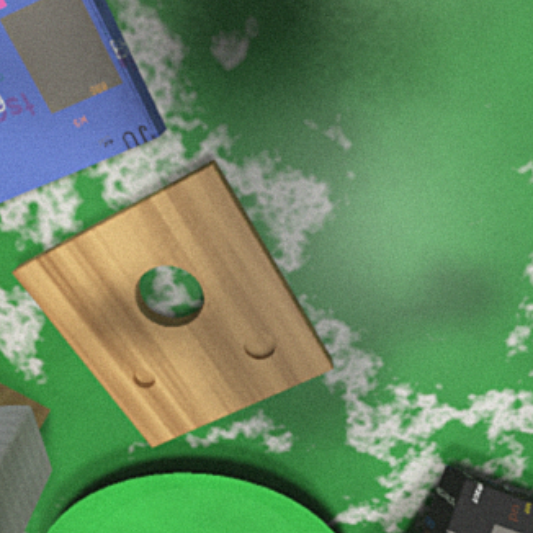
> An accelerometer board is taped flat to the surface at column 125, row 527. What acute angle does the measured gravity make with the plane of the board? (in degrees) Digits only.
90
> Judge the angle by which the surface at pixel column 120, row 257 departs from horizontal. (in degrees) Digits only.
0
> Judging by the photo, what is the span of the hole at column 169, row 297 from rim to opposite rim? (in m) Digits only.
0.029
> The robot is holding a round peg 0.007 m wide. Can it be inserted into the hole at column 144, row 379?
Yes.
